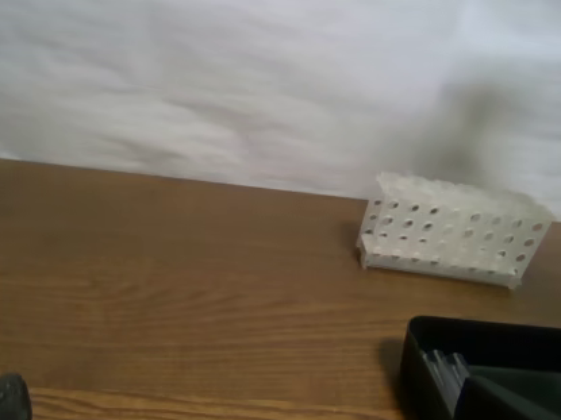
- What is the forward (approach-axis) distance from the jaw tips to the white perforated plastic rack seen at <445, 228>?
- 35.6 centimeters
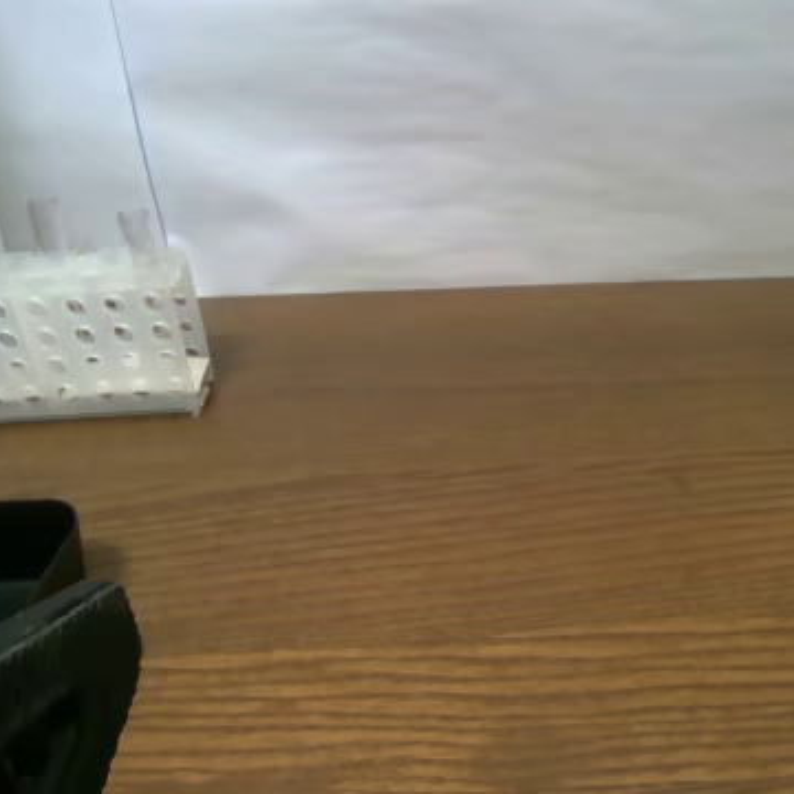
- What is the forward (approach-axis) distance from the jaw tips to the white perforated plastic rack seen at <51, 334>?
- 28.9 centimeters
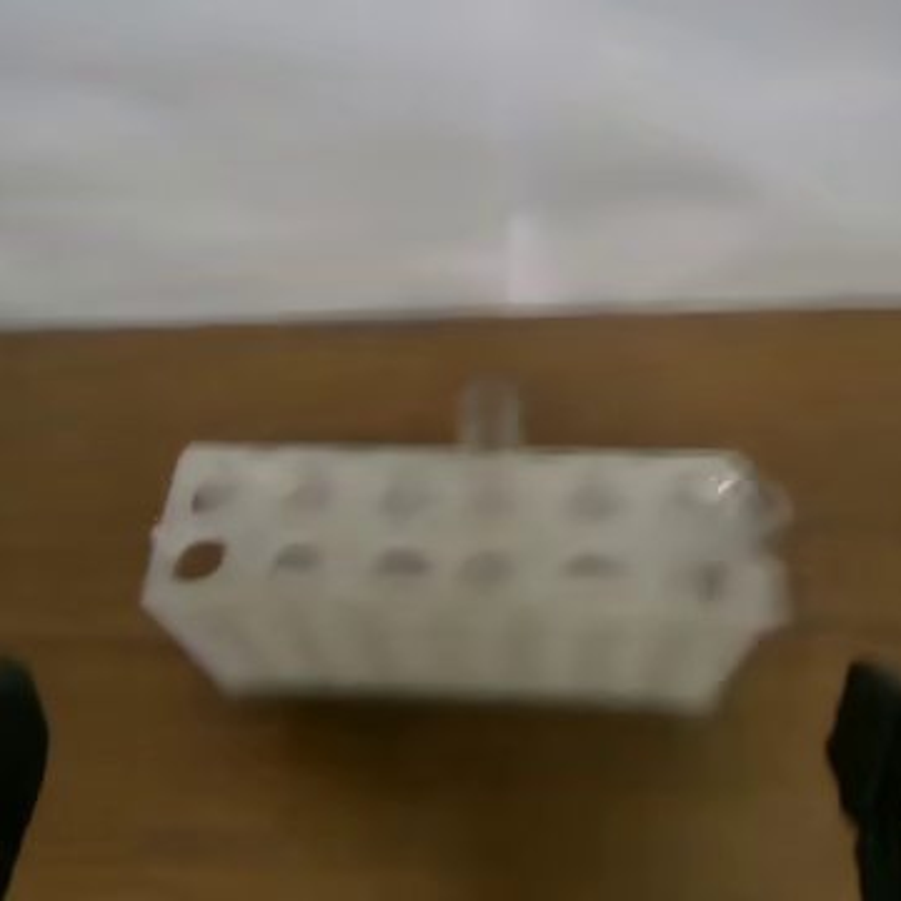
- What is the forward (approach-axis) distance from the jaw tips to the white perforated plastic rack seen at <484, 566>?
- 11.3 centimeters
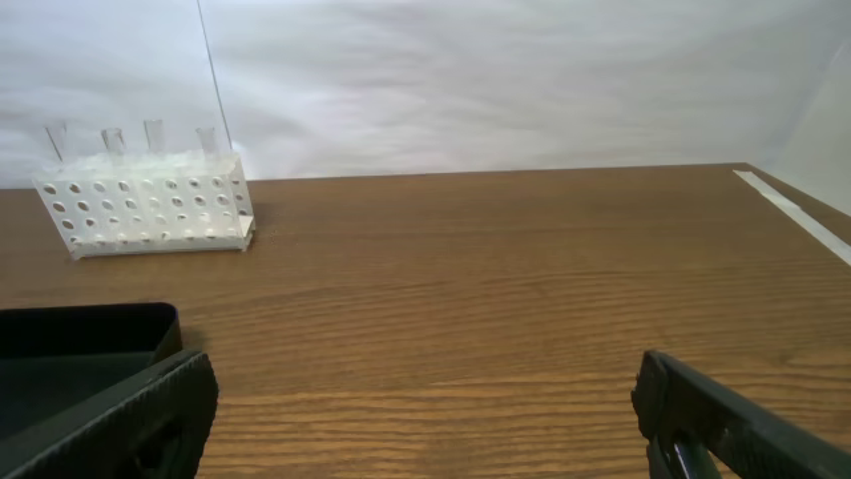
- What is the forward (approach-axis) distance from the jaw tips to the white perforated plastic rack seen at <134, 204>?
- 28.3 centimeters
